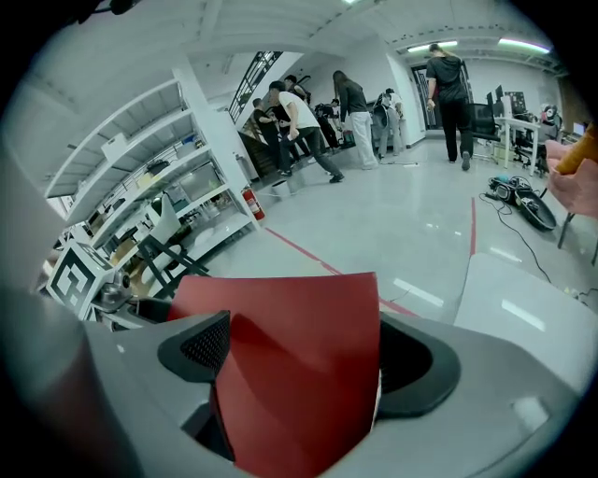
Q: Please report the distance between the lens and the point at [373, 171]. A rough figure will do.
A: The camera sees the point at [373, 171] at a depth of 6 ft.
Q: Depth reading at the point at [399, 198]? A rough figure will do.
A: The camera sees the point at [399, 198] at a depth of 3 ft.
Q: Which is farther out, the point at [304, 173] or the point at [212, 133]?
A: Out of the point at [304, 173] and the point at [212, 133], the one further from the camera is the point at [304, 173].
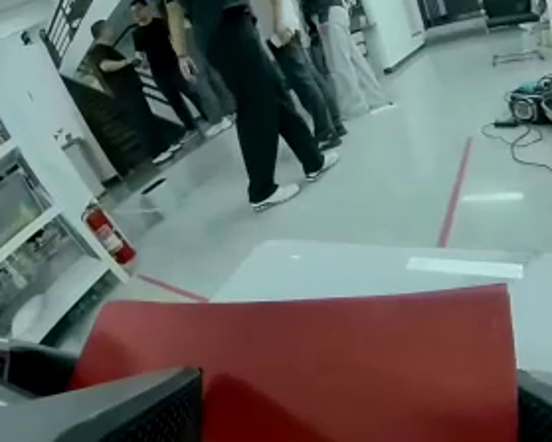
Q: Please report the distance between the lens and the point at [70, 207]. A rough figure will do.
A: The camera sees the point at [70, 207] at a depth of 5 ft.
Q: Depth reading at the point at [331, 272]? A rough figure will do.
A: The camera sees the point at [331, 272] at a depth of 1 ft.
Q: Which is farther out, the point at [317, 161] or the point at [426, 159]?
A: Out of the point at [317, 161] and the point at [426, 159], the one further from the camera is the point at [317, 161].
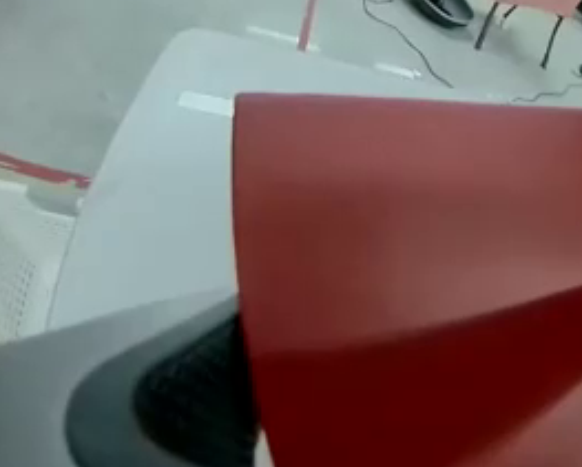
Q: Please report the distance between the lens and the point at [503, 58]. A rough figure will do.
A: The camera sees the point at [503, 58] at a depth of 4 ft.
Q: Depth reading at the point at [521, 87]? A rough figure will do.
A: The camera sees the point at [521, 87] at a depth of 4 ft.
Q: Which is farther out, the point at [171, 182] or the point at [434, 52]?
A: Out of the point at [171, 182] and the point at [434, 52], the one further from the camera is the point at [434, 52].
